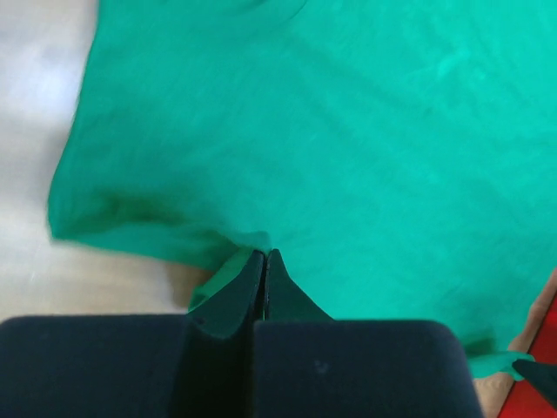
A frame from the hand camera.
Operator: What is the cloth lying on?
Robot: A pale, light-coloured surface.
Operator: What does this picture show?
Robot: A close view from a gripper, with its dark jaws at the bottom edge, over a green cloth spread on a pale surface with something red at the lower right.
Operator: Range to the spot at (176, 178)? [cm] Roughly is fine.
Robot: approx. 24 centimeters
Operator: Camera distance of the spot at (405, 70)? [cm] Roughly is fine.
Robot: approx. 31 centimeters
Operator: Distance from camera to the spot at (244, 113) minus distance to the spot at (15, 88): what is it? [cm] Roughly is fine.
Robot: approx. 6 centimeters
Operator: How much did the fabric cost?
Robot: The photo can't tell that.
Operator: If you measured from the camera, would the green cloth at (331, 131) or the spot at (306, 385) be closer?
Robot: the spot at (306, 385)
